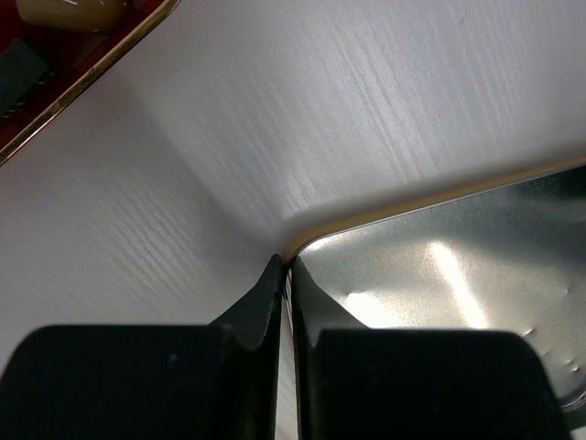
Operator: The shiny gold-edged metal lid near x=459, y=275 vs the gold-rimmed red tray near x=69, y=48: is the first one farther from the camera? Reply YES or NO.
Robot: YES.
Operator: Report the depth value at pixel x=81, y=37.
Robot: About 0.104 m.
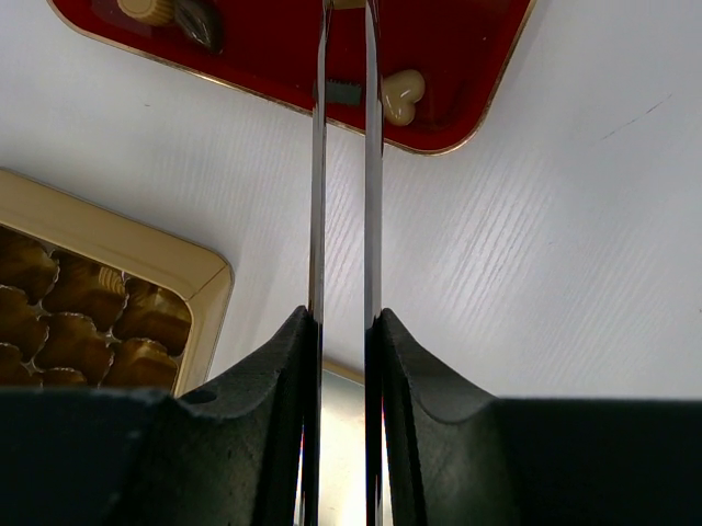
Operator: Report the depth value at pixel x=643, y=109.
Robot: About 0.223 m.
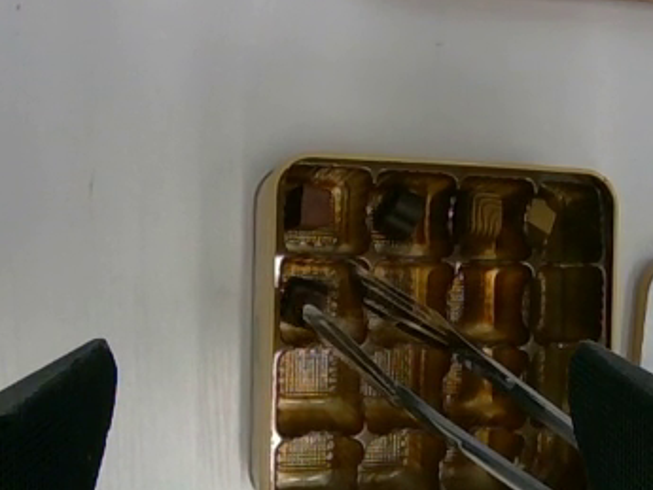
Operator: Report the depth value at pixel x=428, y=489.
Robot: About 0.372 m.
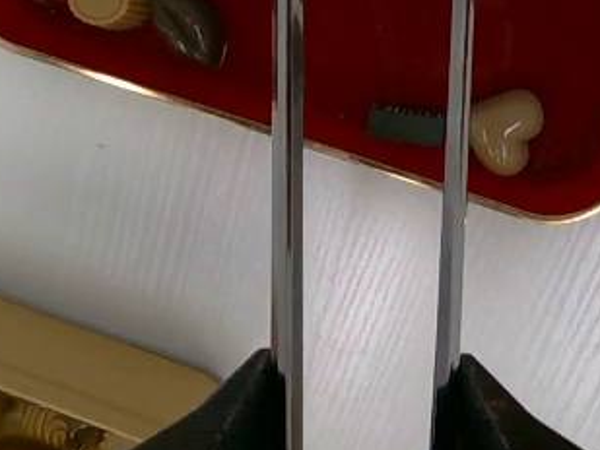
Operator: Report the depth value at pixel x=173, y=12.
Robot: About 0.264 m.
